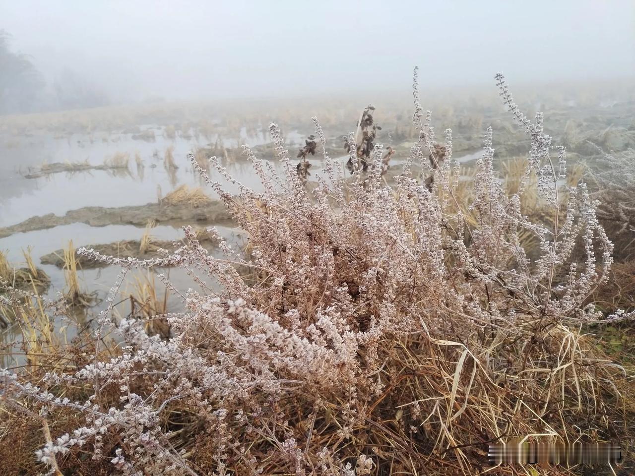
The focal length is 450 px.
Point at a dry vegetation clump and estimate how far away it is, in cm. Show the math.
Pixel: (149, 305)
Opposite edges: (138, 274), (162, 338)
Size in pixels = √((162 - 138)² + (338 - 274)²) = 68 px
True size ≈ 32.0 cm
Distance = focal length × true size / size in pixels = 450 × 32.0 / 68 = 211.8 cm
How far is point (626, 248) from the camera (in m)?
2.135
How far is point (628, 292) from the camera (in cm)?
183.3
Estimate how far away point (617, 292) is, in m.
1.845
